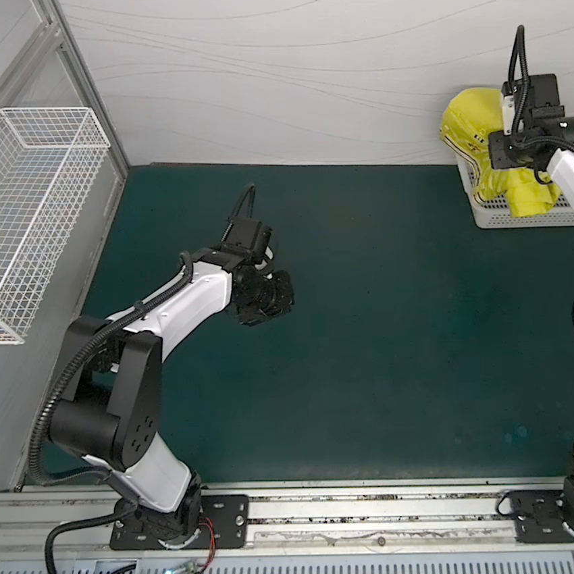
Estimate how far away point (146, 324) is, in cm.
50.4
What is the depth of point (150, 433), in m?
0.489
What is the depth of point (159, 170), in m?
1.253
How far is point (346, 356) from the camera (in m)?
0.932
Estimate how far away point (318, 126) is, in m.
1.162
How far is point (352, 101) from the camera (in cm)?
113.4
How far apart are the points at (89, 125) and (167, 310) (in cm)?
40.0
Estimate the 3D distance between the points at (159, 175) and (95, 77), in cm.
28.0
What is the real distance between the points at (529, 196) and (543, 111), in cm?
20.2
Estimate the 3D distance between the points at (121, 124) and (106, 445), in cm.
88.0
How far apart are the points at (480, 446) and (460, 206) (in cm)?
47.8
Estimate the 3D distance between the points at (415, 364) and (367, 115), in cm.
56.9
